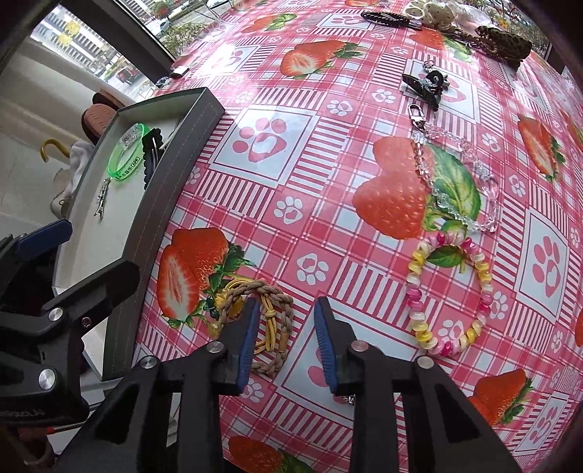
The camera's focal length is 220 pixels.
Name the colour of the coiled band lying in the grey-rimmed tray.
The coiled band in the tray is green.
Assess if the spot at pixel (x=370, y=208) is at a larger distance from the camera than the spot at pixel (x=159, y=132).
No
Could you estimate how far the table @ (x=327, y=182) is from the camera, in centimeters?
14.1
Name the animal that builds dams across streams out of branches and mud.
The beaver.
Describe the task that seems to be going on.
The gripper seems to be picking up small accessories from the table, perhaps to sort them into the tray.
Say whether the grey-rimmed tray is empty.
No, it holds a few small items.
